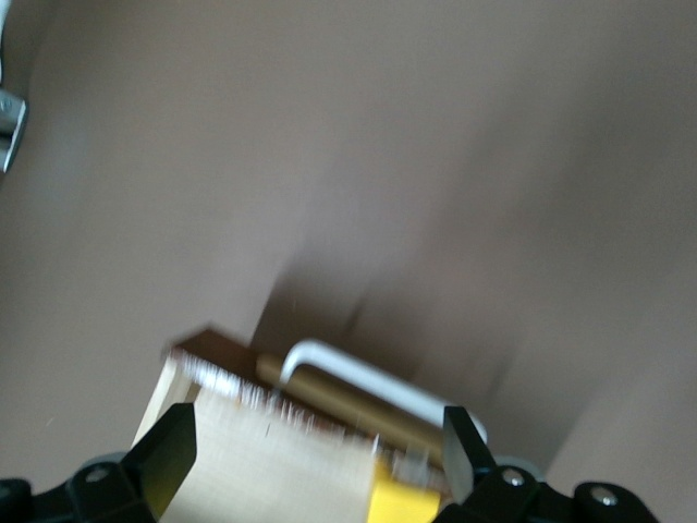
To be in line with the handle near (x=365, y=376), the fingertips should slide 1 inch right.
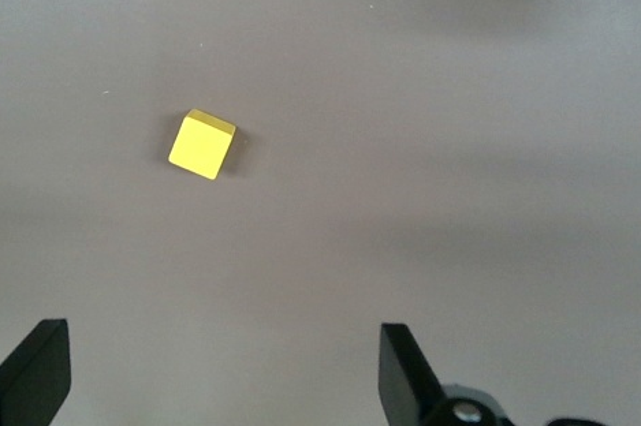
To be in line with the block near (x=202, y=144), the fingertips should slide 2 inches left.
